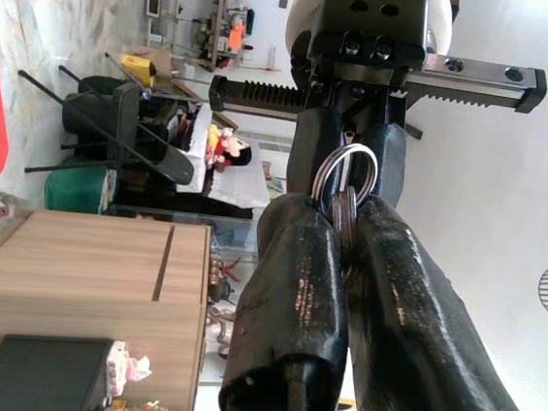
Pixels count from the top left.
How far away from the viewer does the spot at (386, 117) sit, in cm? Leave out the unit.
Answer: 13.4
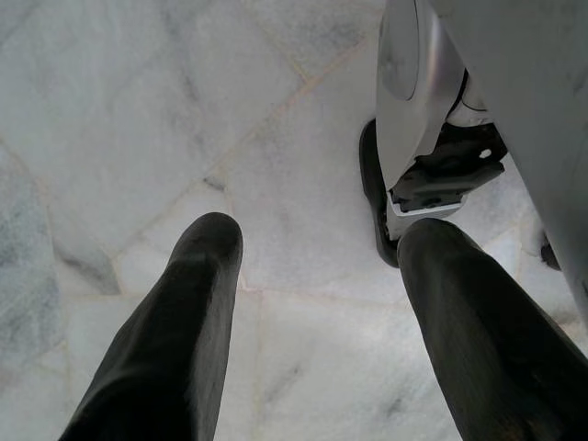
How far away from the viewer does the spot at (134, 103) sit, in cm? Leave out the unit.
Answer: 52.6
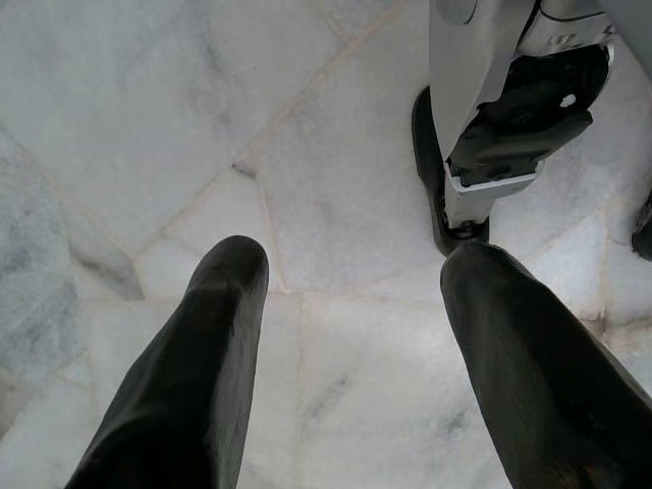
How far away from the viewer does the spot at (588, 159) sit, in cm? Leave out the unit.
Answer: 48.1
